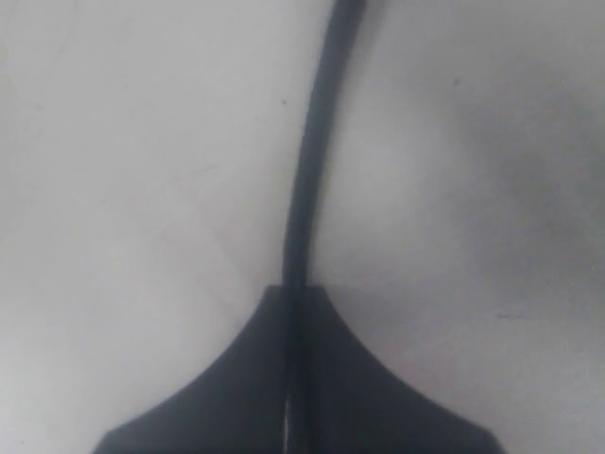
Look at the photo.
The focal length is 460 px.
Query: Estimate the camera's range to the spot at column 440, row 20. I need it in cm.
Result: 9.1
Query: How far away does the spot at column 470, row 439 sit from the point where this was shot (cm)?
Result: 5.5
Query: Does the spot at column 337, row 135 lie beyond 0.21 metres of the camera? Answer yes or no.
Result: no
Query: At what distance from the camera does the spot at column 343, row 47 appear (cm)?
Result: 9.9
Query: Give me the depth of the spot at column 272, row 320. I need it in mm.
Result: 96
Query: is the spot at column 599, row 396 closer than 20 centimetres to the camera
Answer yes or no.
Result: yes
